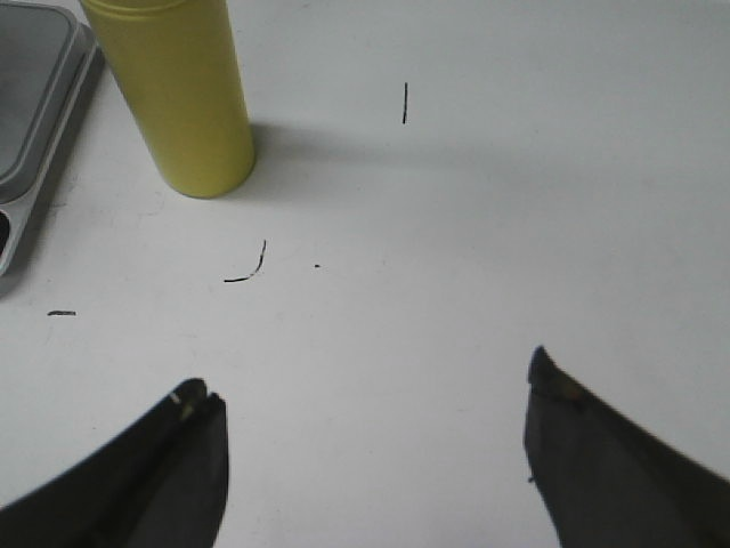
[INFO] closer one (point <560, 271>, point <193, 395>): point <193, 395>
[INFO] point <625, 460> camera distance (mm): 78
[INFO] measured depth of point <720, 139> (mm): 408
[INFO] point <560, 367> z distance from camera (mm): 326
